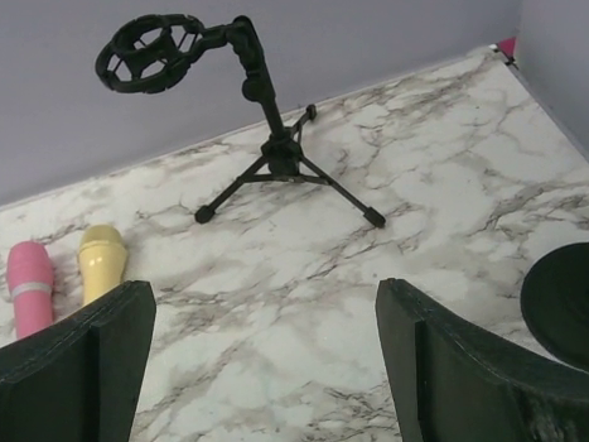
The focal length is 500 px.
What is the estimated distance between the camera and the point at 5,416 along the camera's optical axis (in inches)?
2.78

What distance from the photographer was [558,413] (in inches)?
2.13

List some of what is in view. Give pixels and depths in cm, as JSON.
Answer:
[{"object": "pink microphone", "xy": [30, 286], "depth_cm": 49.1}]

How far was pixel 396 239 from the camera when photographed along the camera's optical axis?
46.9 centimetres

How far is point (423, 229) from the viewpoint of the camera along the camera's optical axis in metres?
0.470

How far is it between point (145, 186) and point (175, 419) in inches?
11.50

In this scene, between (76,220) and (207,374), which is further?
(76,220)

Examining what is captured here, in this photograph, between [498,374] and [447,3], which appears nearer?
[498,374]

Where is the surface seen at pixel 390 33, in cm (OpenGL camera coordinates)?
(11.1, 21.7, -57.8)

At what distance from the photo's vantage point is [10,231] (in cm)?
60.5

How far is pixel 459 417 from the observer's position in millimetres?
85

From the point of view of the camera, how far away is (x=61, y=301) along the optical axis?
20.37 inches

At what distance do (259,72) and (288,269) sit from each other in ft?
0.600

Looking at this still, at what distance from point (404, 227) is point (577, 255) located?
14.6 centimetres

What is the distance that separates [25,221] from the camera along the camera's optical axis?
610mm

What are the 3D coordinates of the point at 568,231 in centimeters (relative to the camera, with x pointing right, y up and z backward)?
(23.9, -0.9, -43.5)

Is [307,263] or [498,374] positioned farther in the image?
[307,263]

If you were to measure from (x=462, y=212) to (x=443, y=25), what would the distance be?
25.0 centimetres
